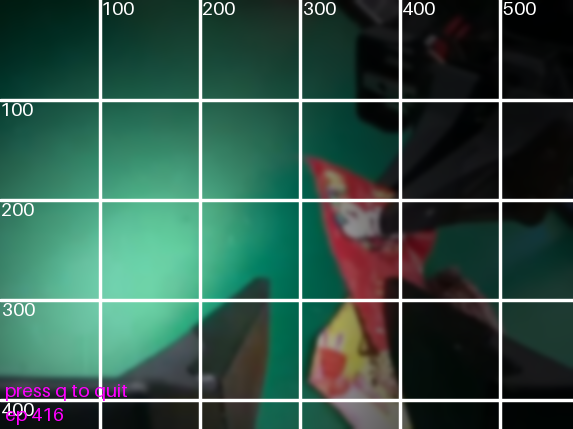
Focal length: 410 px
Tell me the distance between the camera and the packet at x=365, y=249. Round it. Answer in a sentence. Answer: Judging by eye, the packet at x=365, y=249 is 6 inches from the camera.
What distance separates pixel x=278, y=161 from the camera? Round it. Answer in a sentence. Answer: Along the camera's viewing axis, pixel x=278, y=161 is 11 inches out.
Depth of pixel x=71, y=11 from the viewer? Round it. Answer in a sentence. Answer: The camera is separated from pixel x=71, y=11 by 10 inches.
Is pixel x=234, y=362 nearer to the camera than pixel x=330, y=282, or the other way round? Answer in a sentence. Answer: Comparing pixel x=330, y=282 with pixel x=234, y=362, the nearer to the camera is pixel x=234, y=362.
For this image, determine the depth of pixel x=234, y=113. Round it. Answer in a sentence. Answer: The photo places pixel x=234, y=113 at a depth of 11 inches.
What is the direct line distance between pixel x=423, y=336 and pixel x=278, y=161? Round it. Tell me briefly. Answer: Straight-line distance, pixel x=423, y=336 to pixel x=278, y=161: 8 inches.
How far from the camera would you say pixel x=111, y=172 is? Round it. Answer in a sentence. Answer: Pixel x=111, y=172 is at a depth of 8 inches.
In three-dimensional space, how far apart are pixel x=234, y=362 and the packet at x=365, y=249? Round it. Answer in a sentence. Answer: The segment joining pixel x=234, y=362 and the packet at x=365, y=249 has a length of 3 inches.
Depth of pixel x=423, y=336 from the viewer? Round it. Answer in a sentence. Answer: Pixel x=423, y=336 is at a depth of 3 inches.
